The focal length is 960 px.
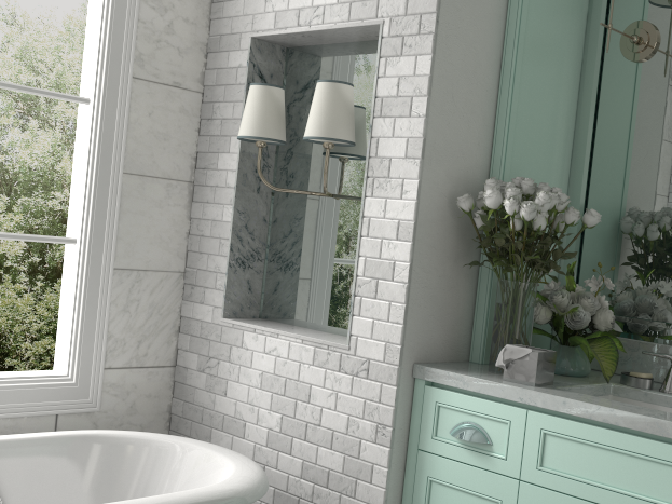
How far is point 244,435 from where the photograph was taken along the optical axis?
360 centimetres

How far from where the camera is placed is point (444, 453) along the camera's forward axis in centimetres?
301

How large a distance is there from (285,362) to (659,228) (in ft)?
4.63

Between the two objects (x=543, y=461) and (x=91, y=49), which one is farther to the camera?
(x=91, y=49)

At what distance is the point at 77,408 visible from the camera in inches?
143

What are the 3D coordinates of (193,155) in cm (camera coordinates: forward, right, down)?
(391, -57, -39)

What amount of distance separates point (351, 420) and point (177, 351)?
3.36ft

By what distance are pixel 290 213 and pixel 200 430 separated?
0.93 metres

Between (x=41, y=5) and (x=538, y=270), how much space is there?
698 centimetres

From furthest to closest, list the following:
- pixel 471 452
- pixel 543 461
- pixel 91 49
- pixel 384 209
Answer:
pixel 91 49 → pixel 384 209 → pixel 471 452 → pixel 543 461

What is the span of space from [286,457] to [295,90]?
142cm

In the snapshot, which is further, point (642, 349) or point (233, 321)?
point (233, 321)

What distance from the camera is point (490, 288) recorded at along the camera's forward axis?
10.7 ft

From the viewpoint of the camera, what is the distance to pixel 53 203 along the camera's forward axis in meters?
9.04

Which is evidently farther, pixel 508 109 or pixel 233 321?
pixel 233 321

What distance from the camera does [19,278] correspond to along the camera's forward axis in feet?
29.1

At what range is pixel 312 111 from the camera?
3.27 metres

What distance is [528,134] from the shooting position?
132 inches

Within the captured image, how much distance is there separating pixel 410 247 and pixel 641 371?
0.96 metres

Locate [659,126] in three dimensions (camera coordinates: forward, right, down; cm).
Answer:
(331, 114, -44)

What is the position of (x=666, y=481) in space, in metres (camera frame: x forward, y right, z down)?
(2.47, 0.87, 0.61)

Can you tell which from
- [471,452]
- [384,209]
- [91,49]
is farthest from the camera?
[91,49]

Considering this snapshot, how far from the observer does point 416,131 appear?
3.07 metres
